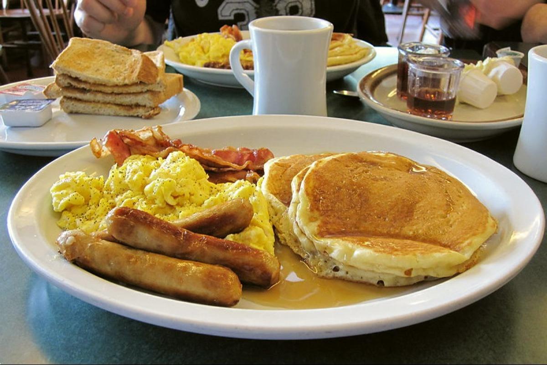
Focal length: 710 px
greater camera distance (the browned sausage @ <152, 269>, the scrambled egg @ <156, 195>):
the scrambled egg
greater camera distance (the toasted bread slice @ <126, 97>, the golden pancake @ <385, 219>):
the toasted bread slice
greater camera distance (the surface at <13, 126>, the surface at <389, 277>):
the surface at <13, 126>
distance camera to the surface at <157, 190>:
44.9 centimeters
